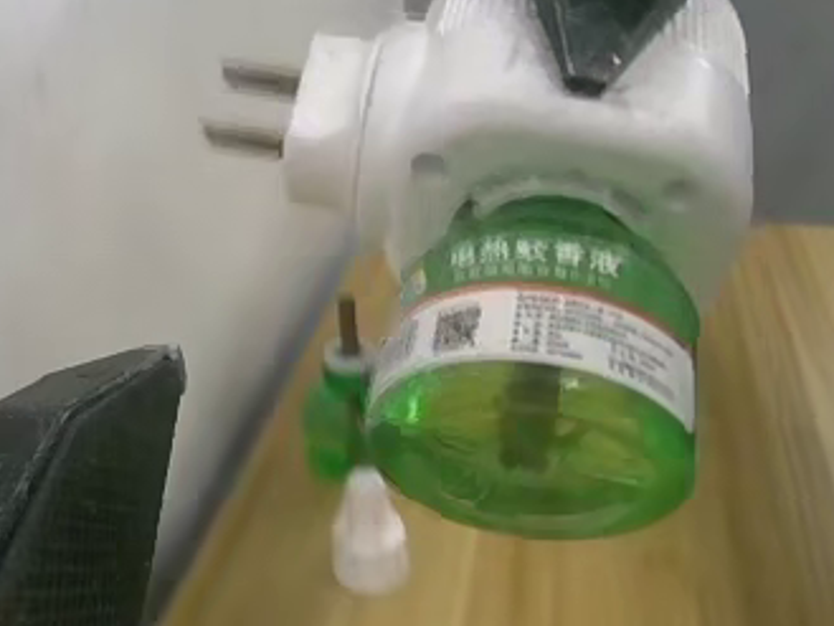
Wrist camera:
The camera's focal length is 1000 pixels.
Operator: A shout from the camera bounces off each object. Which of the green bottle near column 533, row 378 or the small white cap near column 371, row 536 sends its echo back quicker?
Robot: the green bottle
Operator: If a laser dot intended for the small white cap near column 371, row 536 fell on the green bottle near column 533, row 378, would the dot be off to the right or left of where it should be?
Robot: right
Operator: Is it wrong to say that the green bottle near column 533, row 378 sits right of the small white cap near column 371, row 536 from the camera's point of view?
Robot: no
